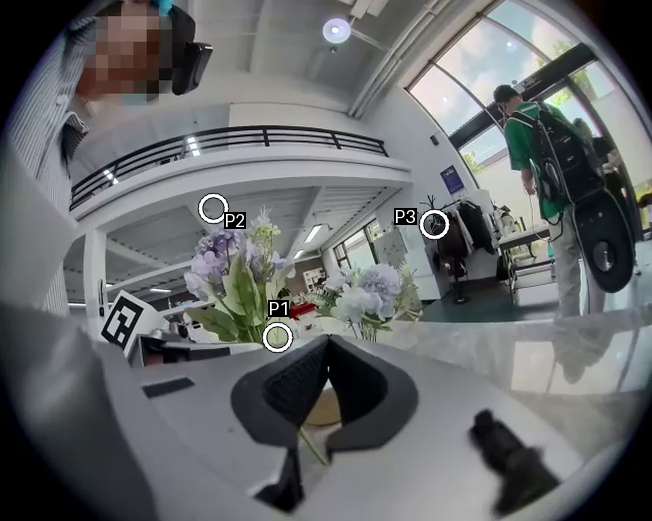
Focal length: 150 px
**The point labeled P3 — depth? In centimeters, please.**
209

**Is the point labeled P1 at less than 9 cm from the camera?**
no

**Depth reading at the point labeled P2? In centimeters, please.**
213

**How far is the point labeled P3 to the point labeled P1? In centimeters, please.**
264

